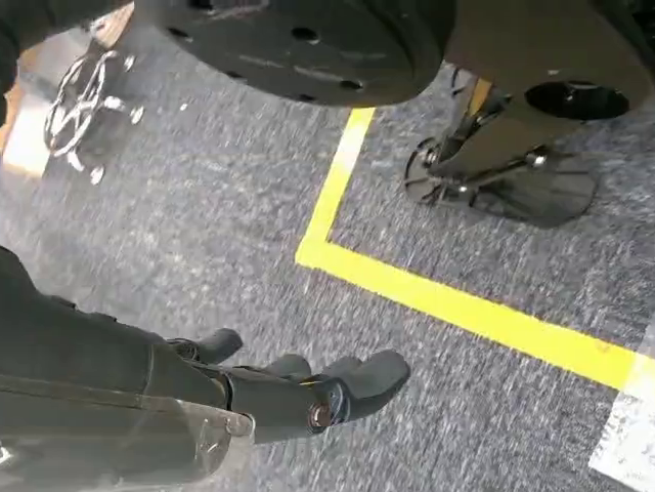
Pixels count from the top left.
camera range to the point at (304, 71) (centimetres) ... 14.8
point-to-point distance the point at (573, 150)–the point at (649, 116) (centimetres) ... 6.0
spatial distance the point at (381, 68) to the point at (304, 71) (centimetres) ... 2.7
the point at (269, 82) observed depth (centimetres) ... 16.7
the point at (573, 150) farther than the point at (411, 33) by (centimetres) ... 31.1
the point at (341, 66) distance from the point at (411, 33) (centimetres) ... 2.5
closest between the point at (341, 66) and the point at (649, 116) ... point at (341, 66)
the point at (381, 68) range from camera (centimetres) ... 13.6
